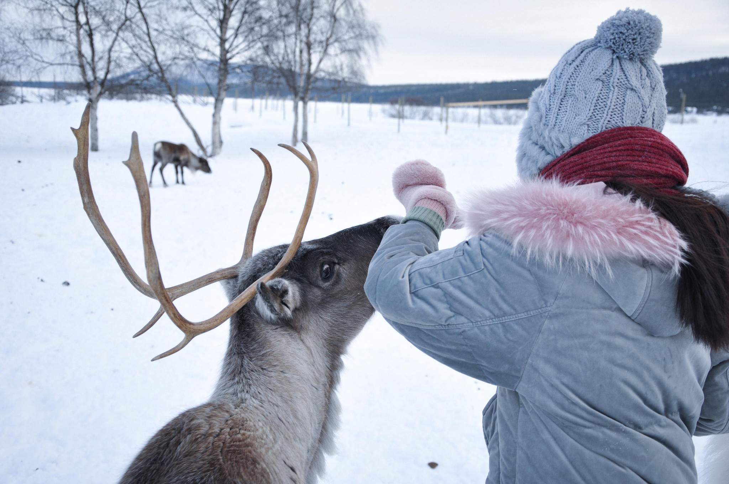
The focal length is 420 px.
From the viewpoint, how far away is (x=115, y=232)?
6703 millimetres

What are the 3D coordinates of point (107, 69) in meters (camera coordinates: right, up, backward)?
(-7.95, 5.34, -13.02)

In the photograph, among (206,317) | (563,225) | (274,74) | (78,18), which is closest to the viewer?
(563,225)

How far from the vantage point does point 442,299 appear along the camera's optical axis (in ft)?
3.34

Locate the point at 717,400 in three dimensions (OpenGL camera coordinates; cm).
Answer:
(97, -43, -115)

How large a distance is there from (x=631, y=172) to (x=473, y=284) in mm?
462

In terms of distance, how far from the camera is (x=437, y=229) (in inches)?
50.2

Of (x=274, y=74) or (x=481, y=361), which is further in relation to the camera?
(x=274, y=74)

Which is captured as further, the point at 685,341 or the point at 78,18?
the point at 78,18

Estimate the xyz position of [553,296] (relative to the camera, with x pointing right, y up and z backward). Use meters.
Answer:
(0.43, -0.12, -0.95)

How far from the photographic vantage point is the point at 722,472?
166 centimetres

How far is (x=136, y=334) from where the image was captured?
181 centimetres

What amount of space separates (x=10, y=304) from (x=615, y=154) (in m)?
5.83

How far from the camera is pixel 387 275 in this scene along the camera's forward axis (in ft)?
3.60

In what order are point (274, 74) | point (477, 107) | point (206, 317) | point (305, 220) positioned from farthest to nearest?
point (477, 107)
point (274, 74)
point (206, 317)
point (305, 220)

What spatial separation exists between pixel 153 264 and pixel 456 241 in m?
5.19

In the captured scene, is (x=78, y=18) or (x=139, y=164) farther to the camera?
(x=78, y=18)

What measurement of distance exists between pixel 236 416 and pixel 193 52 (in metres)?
14.9

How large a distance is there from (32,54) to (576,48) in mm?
15965

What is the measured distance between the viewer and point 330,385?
1.96 meters

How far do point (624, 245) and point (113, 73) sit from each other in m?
16.2

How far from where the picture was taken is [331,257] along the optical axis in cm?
202

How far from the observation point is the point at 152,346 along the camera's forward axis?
4.16m
